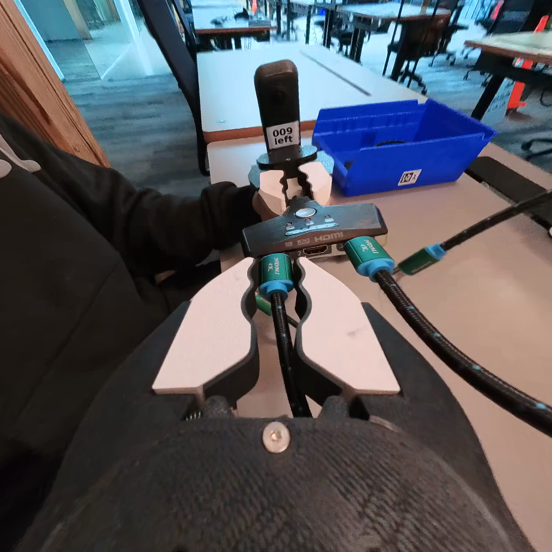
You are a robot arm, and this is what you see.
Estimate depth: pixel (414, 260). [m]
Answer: 0.179m.
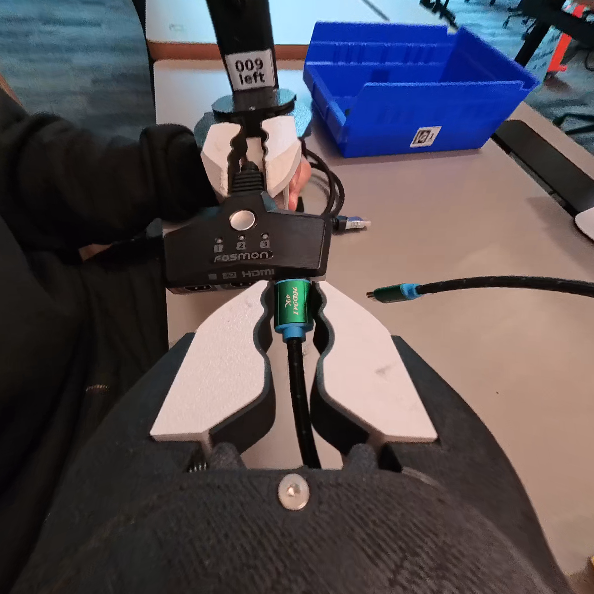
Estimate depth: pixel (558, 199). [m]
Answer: 0.446m.
